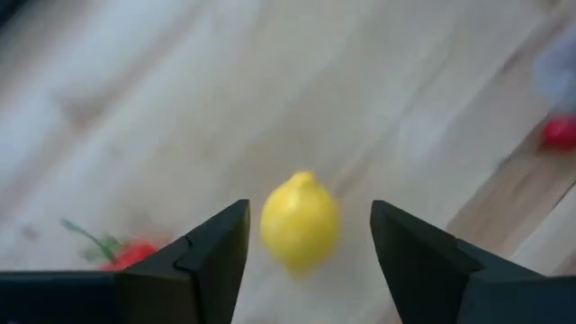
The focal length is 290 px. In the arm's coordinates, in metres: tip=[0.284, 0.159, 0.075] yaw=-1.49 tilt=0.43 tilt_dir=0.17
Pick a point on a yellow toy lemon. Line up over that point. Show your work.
Yellow toy lemon: at (299, 223)
Spot straight below the gripper: (313, 208)
Offset right in the image ≈ -0.008 m
Offset up in the image ≈ -0.007 m
Image right, in the arm's axes = (cos(yaw), sin(yaw)) = (cos(-1.49), sin(-1.49)) = (0.081, -0.997)
Image up, in the arm's axes = (-sin(yaw), cos(yaw)) = (0.997, 0.081)
Move = offset right × image right + offset up × image up = -0.008 × (0.081, -0.997) + (-0.007) × (0.997, 0.081) = (-0.008, 0.007) m
New position = tip + move = (0.284, 0.159) + (-0.008, 0.007) = (0.276, 0.166) m
Distance to move = √((-0.008)² + 0.007²) = 0.011 m
Lined up before the move (within 0.02 m)? 0.011 < 0.02, so yes
